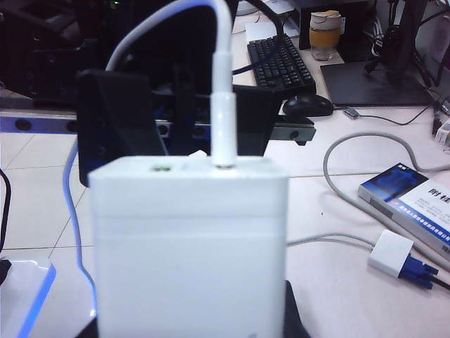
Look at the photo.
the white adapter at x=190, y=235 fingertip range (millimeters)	34
